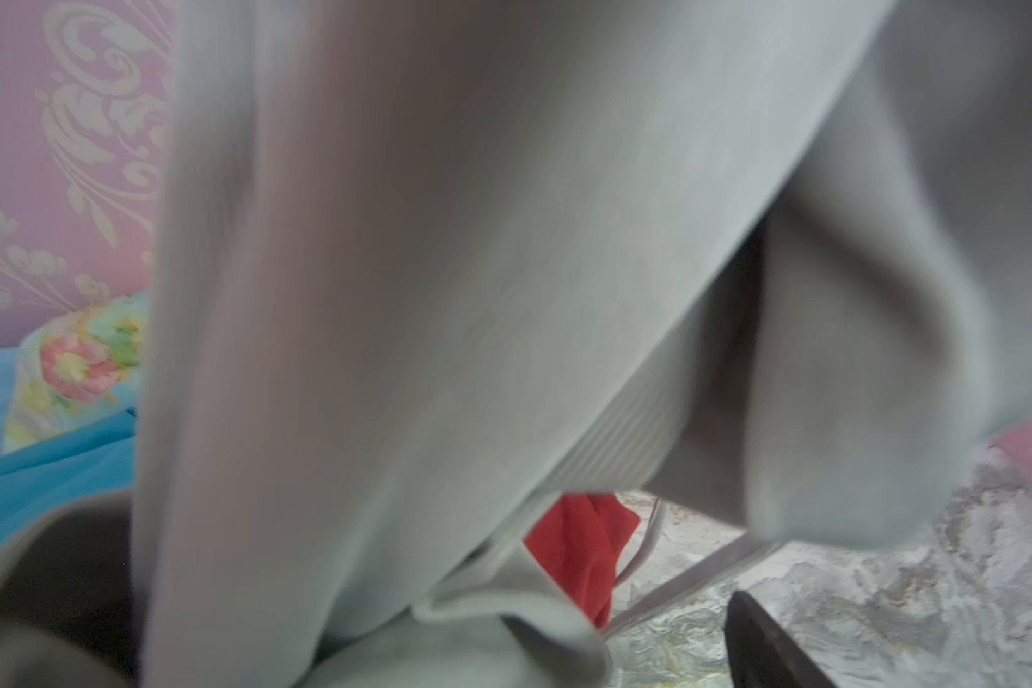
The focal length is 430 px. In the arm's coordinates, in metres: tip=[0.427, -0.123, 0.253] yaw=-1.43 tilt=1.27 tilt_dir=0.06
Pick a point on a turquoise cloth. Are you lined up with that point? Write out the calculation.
Turquoise cloth: at (76, 465)
Going straight down, the gripper lands at: (572, 618)
Error right in the image ≈ -0.270 m
Error up in the image ≈ 0.124 m
Image right, in the arm's axes = (cos(yaw), sin(yaw)) = (cos(-1.43), sin(-1.43)) = (0.140, -0.990)
Image up, in the arm's axes = (-sin(yaw), cos(yaw)) = (0.990, 0.140)
Move = error right * image right + error up * image up = -0.270 * (0.140, -0.990) + 0.124 * (0.990, 0.140) = (0.085, 0.285) m
New position = tip + move = (0.427, -0.123) + (0.085, 0.285) = (0.512, 0.162) m
Distance to move = sqrt(0.085^2 + 0.285^2) = 0.297 m
Lined up (within 0.02 m)? 0.297 >= 0.02, so no
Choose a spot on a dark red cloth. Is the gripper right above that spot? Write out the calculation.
Dark red cloth: at (587, 562)
Going straight down, the gripper lands at: (572, 618)
Error right in the image ≈ 0.049 m
Error up in the image ≈ 0.083 m
Image right, in the arm's axes = (cos(yaw), sin(yaw)) = (cos(-1.43), sin(-1.43)) = (0.140, -0.990)
Image up, in the arm's axes = (-sin(yaw), cos(yaw)) = (0.990, 0.140)
Move = error right * image right + error up * image up = 0.049 * (0.140, -0.990) + 0.083 * (0.990, 0.140) = (0.089, -0.037) m
New position = tip + move = (0.427, -0.123) + (0.089, -0.037) = (0.516, -0.160) m
Distance to move = sqrt(0.089^2 + (-0.037)^2) = 0.096 m
Lined up (within 0.02 m)? 0.096 >= 0.02, so no
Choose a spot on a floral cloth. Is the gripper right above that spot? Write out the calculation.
Floral cloth: at (81, 356)
Going straight down, the gripper lands at: (572, 618)
Error right in the image ≈ -0.290 m
Error up in the image ≈ 0.177 m
Image right, in the arm's axes = (cos(yaw), sin(yaw)) = (cos(-1.43), sin(-1.43)) = (0.140, -0.990)
Image up, in the arm's axes = (-sin(yaw), cos(yaw)) = (0.990, 0.140)
Move = error right * image right + error up * image up = -0.290 * (0.140, -0.990) + 0.177 * (0.990, 0.140) = (0.135, 0.312) m
New position = tip + move = (0.427, -0.123) + (0.135, 0.312) = (0.562, 0.189) m
Distance to move = sqrt(0.135^2 + 0.312^2) = 0.340 m
Lined up (within 0.02 m)? 0.340 >= 0.02, so no
